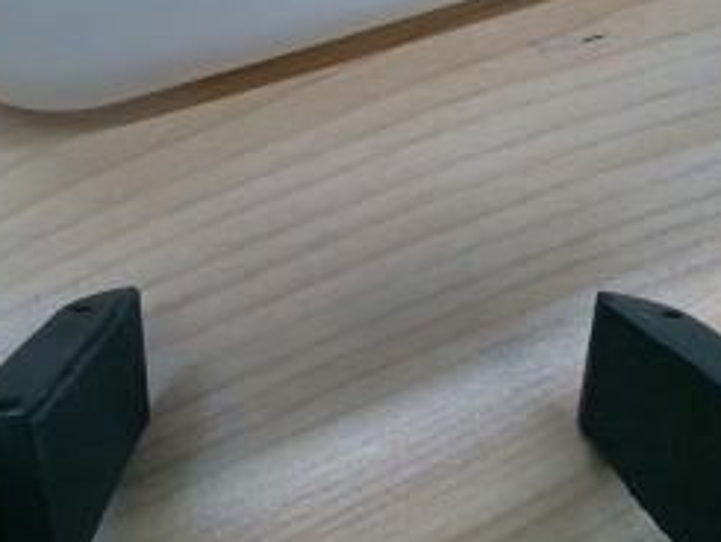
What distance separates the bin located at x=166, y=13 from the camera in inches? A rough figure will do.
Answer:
~5 inches
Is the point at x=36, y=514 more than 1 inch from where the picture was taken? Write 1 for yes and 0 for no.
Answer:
1
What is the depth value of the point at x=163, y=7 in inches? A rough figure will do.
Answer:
~4 inches
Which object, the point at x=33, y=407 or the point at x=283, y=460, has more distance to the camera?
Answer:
The point at x=283, y=460
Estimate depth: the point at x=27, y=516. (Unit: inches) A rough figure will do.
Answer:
~2 inches
